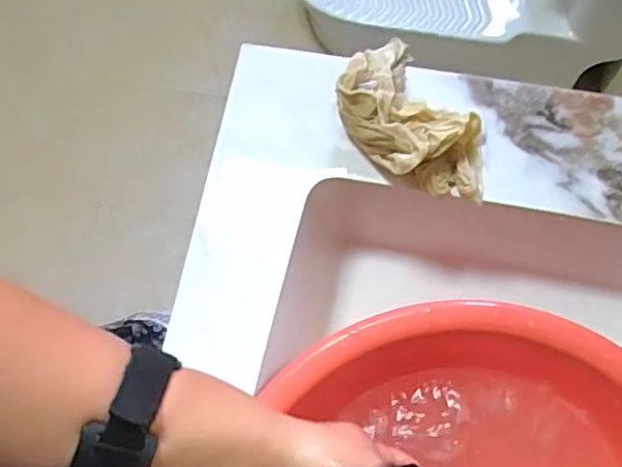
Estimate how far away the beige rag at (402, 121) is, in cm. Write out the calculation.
Edge pixels: (345, 66), (482, 198)
True size ~ 13.3 cm
Apparent size = sqrt((482 - 345)**2 + (198 - 66)**2) = 190 px
Focal length ~ 600 px
Distance from the camera = focal length * true size / apparent size = 600 * 13.3 / 190 = 42.0 cm
